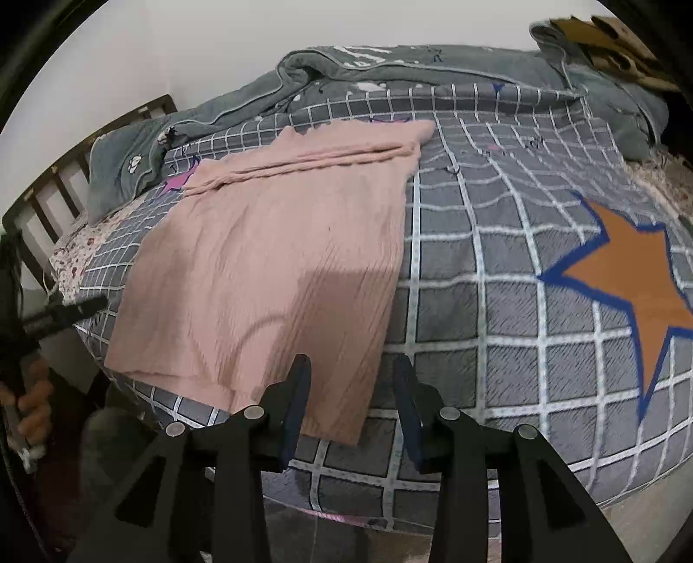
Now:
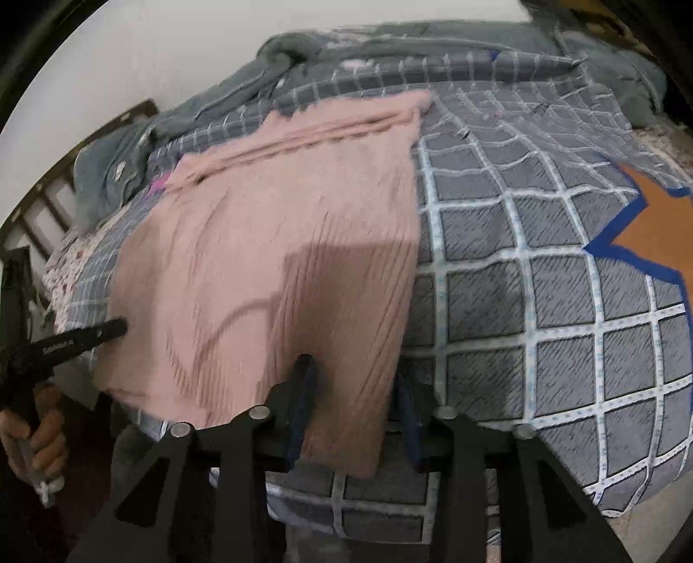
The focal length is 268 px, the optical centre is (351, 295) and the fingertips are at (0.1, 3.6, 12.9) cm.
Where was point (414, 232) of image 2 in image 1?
[398, 256]
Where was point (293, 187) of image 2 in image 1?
[303, 206]
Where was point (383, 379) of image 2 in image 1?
[368, 375]
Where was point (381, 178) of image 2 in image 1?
[378, 208]
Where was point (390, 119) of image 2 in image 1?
[393, 150]
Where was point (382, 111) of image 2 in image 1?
[386, 142]
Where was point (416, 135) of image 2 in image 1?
[413, 168]
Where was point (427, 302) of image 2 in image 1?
[401, 309]
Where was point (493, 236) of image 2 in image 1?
[459, 262]
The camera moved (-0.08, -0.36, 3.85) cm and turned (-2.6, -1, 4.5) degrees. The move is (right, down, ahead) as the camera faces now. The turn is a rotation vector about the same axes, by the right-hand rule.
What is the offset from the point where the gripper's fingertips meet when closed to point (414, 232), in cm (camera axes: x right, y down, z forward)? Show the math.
Same point in image 1: (398, 256)
Lens distortion: too large to triangulate
Depth: about 12.5 cm
Right of the camera: about 3.1 cm
Down from the camera: about -3.0 cm
Offset = (right, down, depth) - fingertips = (3.1, -3.0, 12.5) - (0.1, 3.6, 12.9) = (3.0, -6.6, -0.4) cm
Would the fingertips close on that exact spot? no
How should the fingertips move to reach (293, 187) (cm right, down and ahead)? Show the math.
Same point in image 1: (303, 206)
Lens distortion: too large to triangulate
Depth: about 17.7 cm
Right of the camera: about -4.2 cm
Down from the camera: about -7.7 cm
Offset = (right, down, depth) - fingertips = (-4.2, -7.7, 17.7) - (0.1, 3.6, 12.9) = (-4.3, -11.3, 4.8) cm
Would the fingertips close on that exact spot? no
